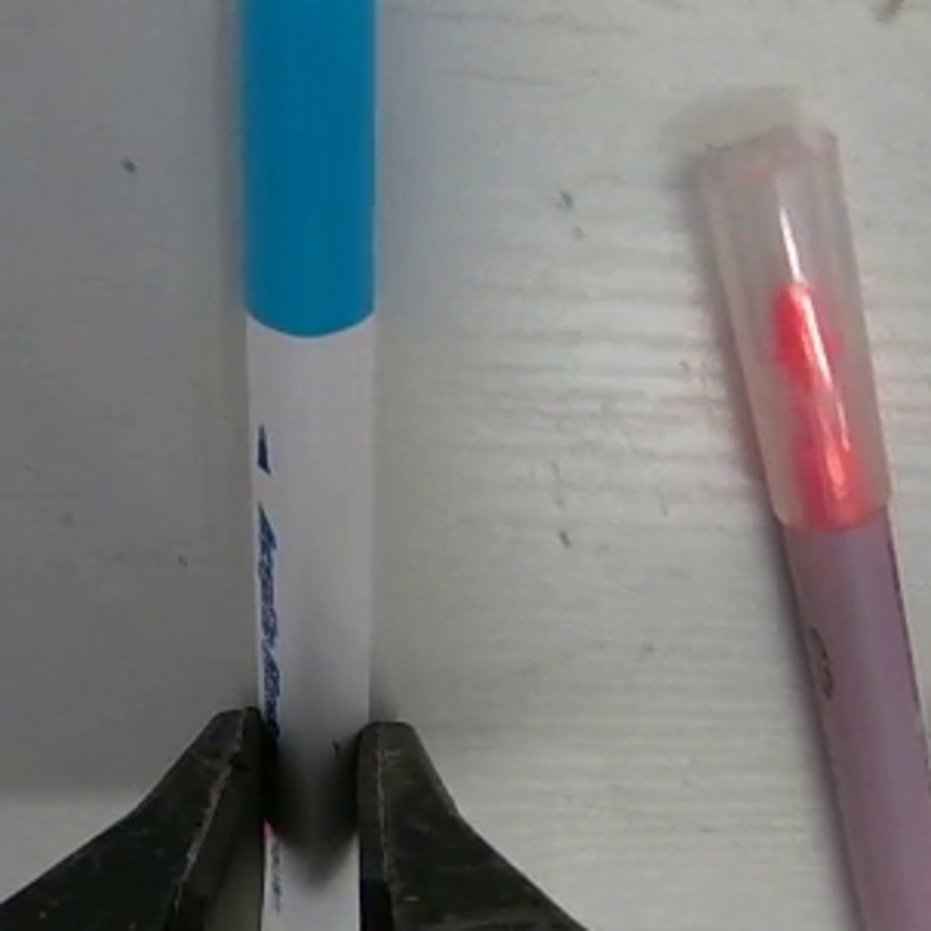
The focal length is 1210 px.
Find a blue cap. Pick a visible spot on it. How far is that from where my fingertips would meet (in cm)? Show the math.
Where the fingertips would meet: at (317, 746), depth ≈ 14.9 cm
Blue cap: at (305, 23), depth ≈ 10.4 cm
Forward = object depth − fingertip depth = 10.4 − 14.9 = -4.5 cm
Right of the fingertips ≈ 0.1 cm
Down from the fingertips ≈ -6.8 cm
Distance = √(forward² + right² + down²) = √((-4.5)² + 0.1² + (-6.8)²) = 8.2 cm
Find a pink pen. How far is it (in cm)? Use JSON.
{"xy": [775, 213], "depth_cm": 11.7}
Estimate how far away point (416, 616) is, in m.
0.143
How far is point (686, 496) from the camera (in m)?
0.136
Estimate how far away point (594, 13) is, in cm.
11.1
